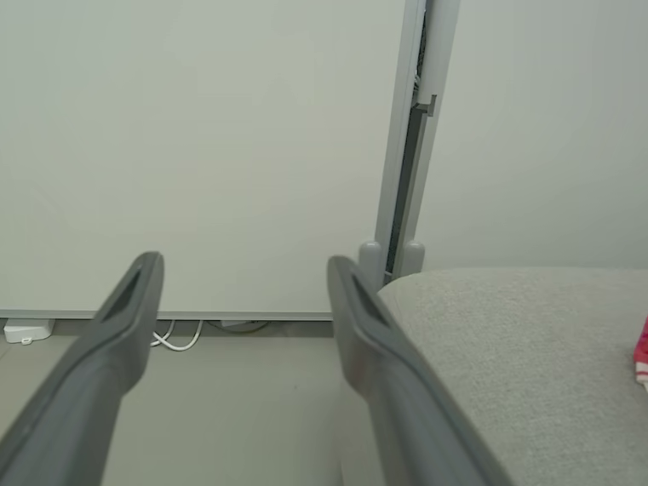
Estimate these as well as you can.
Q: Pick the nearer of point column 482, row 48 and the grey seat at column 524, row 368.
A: the grey seat at column 524, row 368
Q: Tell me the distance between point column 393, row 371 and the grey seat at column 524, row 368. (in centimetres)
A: 31.3 cm
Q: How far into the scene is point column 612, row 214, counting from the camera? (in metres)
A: 0.834 m
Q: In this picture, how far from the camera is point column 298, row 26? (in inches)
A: 24.5 in
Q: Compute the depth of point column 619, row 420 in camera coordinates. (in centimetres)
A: 29.9 cm
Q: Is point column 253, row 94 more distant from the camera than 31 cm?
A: yes
